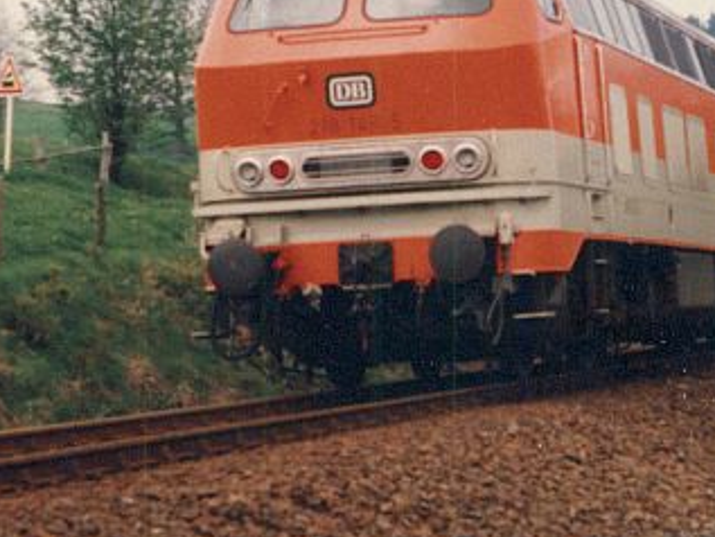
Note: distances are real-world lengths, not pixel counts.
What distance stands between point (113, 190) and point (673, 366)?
17640 millimetres

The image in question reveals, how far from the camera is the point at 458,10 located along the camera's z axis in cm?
1343

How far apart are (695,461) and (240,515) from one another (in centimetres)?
535

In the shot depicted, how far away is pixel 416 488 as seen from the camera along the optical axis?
9.98 meters

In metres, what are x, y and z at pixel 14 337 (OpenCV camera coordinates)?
(-3.56, 0.71, 17.93)

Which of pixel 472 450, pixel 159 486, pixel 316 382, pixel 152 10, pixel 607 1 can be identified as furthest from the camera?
pixel 152 10

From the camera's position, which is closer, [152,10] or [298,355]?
[298,355]

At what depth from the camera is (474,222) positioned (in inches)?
515

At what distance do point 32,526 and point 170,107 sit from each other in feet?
87.3

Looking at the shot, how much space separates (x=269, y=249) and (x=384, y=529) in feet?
15.4

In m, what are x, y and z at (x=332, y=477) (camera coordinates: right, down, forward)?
(-0.14, 1.18, 9.79)

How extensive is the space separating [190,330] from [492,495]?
10399 mm

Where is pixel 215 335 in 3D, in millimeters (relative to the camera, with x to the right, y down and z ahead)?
(-1153, 539, 13991)

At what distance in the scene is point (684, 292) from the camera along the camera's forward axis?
58.3 ft

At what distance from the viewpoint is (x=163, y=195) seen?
37.0 metres

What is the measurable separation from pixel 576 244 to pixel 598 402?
4.97 feet

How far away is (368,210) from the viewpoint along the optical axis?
1334 cm

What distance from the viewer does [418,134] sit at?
13207 millimetres

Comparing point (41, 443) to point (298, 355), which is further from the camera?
point (298, 355)

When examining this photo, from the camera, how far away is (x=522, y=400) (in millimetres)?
14622

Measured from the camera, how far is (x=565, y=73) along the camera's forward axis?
1364 cm

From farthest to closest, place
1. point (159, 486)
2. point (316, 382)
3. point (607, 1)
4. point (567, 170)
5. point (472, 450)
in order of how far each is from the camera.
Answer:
1. point (316, 382)
2. point (607, 1)
3. point (567, 170)
4. point (472, 450)
5. point (159, 486)

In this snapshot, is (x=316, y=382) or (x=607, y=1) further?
(x=316, y=382)
